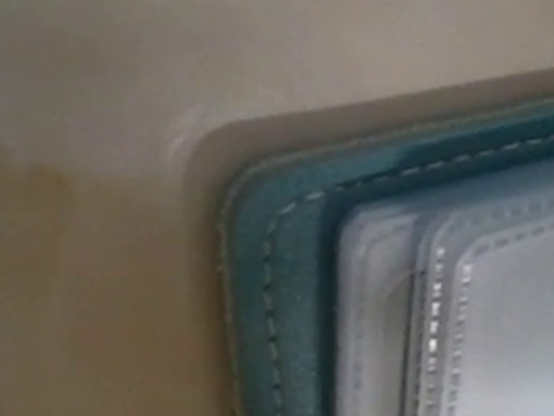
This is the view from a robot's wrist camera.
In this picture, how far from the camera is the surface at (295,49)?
7.2 cm.
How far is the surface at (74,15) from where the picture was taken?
6.3 cm.
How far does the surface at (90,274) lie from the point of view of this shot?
7.2 cm.
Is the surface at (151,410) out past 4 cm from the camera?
Yes.
